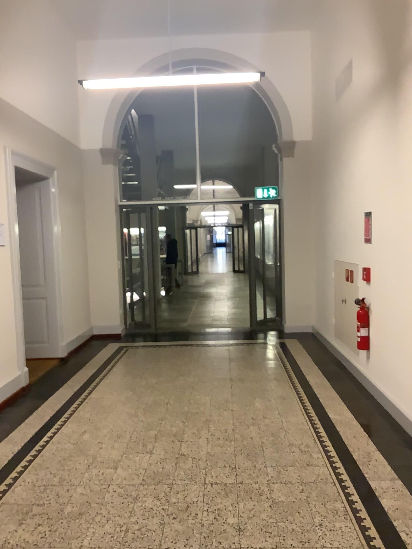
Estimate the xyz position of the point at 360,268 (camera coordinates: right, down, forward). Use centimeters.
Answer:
(155, 0, 458)

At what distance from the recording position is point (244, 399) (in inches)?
169

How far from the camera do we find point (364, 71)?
4.18 meters

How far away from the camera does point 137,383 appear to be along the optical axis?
480cm

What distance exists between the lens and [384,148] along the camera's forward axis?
13.0 feet

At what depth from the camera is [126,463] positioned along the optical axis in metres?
3.12

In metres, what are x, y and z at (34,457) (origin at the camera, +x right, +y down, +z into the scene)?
(-1.21, 1.33, 3.24)

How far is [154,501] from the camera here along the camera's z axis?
267cm

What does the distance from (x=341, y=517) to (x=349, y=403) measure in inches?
68.0

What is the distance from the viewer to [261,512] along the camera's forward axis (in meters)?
2.54

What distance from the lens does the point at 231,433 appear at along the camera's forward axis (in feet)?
11.7

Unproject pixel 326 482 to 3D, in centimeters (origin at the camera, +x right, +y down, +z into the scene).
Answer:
(74, 131, 280)

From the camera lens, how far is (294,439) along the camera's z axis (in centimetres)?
341

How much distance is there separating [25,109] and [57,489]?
373cm

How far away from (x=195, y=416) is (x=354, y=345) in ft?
6.28

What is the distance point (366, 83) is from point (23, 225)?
12.2 feet

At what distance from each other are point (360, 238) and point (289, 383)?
1.64 meters

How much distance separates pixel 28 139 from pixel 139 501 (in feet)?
12.6
